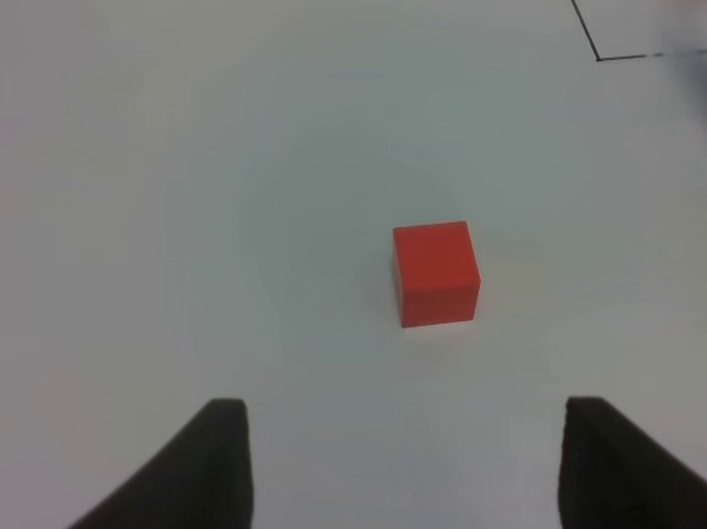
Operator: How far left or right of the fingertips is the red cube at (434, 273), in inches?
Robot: Around 0.7 in right.
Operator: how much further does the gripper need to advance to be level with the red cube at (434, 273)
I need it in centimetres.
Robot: 21.6 cm forward.
